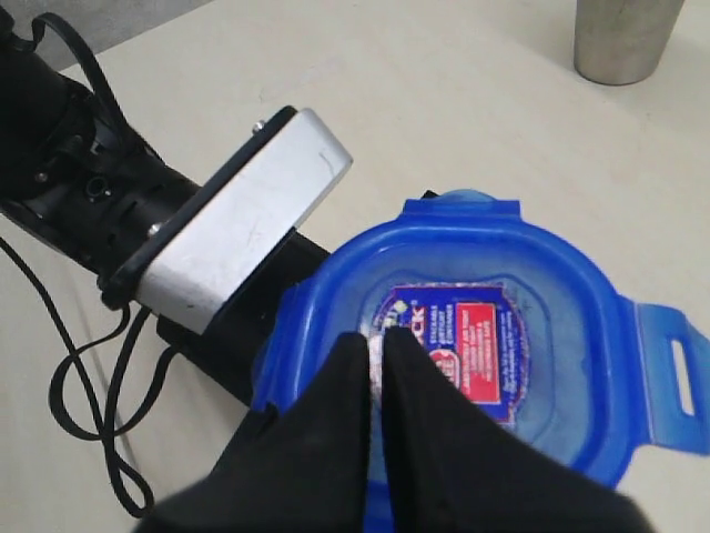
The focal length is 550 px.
(1) Of the surface at [556, 37] and the lid near [556, 379], which sits deeper in the scene?
Solution: the surface at [556, 37]
(2) I'd like the distance from the camera to the surface at [226, 63]. Report lengths in meters.
Solution: approx. 0.549 m
(3) Please estimate how far the lid near [556, 379] lies from the surface at [453, 93]. Report lengths in meters.
Solution: approx. 0.382 m
(4) What's nearer the camera in this picture, the surface at [407, 361] or the surface at [453, 93]?
Solution: the surface at [407, 361]
(5) distance from camera to the surface at [21, 268]? Report lengths in meters.
Solution: approx. 0.432 m
